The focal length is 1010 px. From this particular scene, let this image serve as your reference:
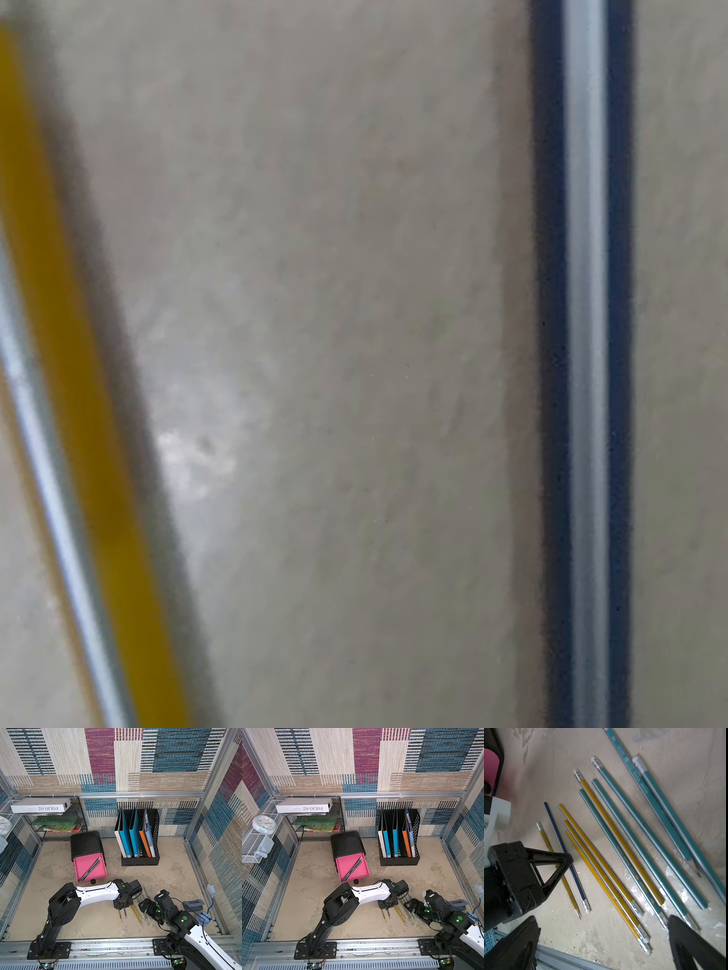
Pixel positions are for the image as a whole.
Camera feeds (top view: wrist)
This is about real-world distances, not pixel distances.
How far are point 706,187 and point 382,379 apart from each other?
2.6 centimetres

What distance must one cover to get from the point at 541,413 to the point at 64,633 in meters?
0.040

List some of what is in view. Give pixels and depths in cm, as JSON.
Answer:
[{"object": "dark pencil", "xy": [576, 80], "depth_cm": 6.3}]

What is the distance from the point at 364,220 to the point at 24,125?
0.022 metres

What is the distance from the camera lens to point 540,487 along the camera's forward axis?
7.4cm

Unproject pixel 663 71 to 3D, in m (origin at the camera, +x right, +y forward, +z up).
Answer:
(0.020, 0.063, 0.018)

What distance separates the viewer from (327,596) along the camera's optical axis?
0.080 m

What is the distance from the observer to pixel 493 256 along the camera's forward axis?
6.9 centimetres

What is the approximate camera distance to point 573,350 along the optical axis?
0.068 m

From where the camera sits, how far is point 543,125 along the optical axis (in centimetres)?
6.5

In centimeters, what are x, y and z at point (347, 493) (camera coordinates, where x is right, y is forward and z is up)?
(-0.1, 7.7, -0.9)

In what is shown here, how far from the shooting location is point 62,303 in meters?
0.076

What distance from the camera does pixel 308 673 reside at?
0.271ft

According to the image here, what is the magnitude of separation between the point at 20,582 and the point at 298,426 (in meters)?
0.025

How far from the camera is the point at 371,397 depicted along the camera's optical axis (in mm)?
74
